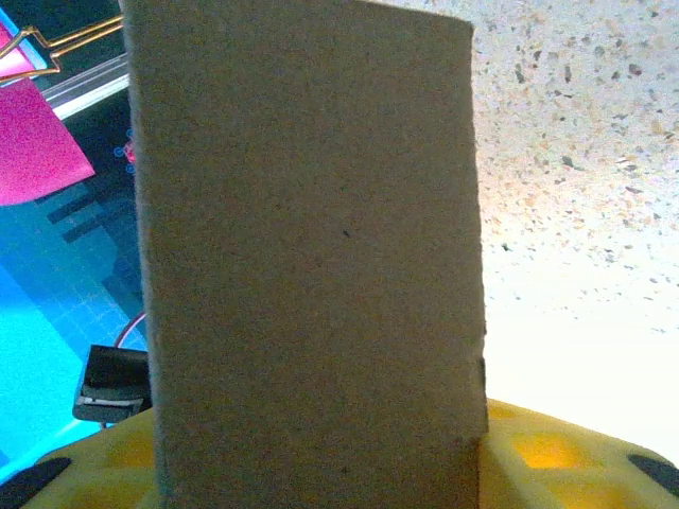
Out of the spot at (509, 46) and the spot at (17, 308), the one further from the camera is the spot at (17, 308).
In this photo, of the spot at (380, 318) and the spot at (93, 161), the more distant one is the spot at (93, 161).
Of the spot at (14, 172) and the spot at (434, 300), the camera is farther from the spot at (14, 172).
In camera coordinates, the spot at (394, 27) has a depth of 6.2 centimetres.
